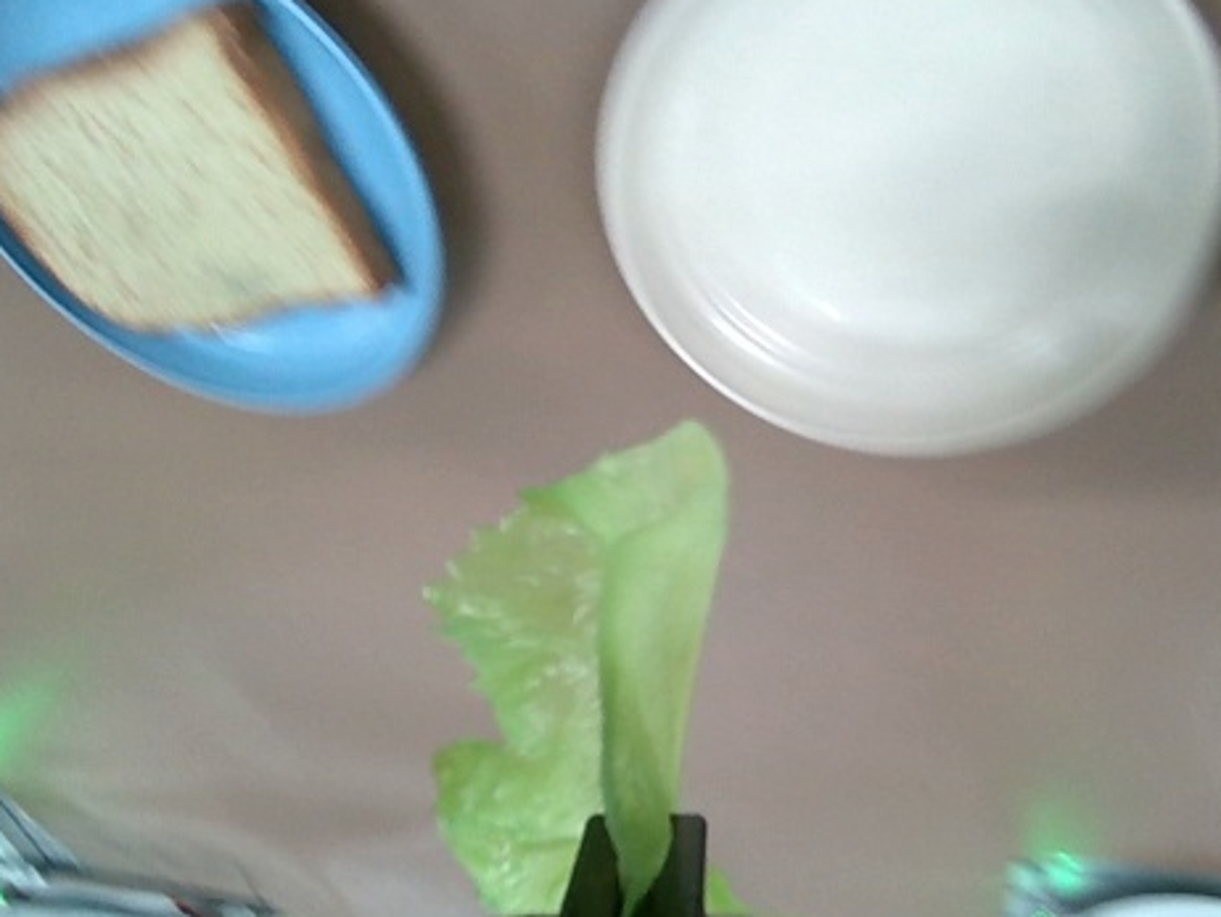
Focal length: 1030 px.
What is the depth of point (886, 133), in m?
0.344
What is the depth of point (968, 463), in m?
0.444
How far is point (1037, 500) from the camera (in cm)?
45.1
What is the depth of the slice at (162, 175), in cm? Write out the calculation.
Physical size ~ 10.7 cm
Edges: (99, 56), (241, 321)
Size in pixels = sqrt((241 - 99)**2 + (321 - 56)**2) = 301 px
Distance from the camera = focal length * physical size / size in pixels = 1030 * 10.7 / 301 = 36.6 cm
